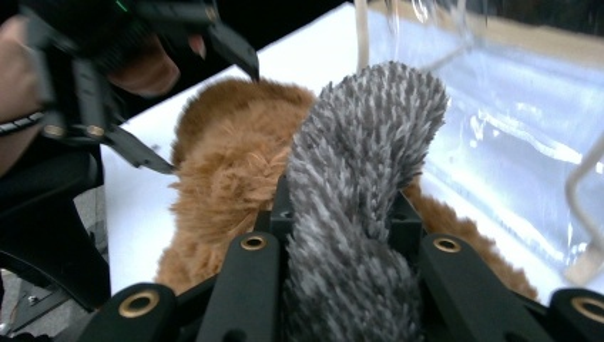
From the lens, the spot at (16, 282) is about 1237mm away.
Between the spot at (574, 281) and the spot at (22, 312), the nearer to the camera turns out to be the spot at (574, 281).
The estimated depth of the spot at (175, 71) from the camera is 258mm.
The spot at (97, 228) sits 1349mm from the camera.
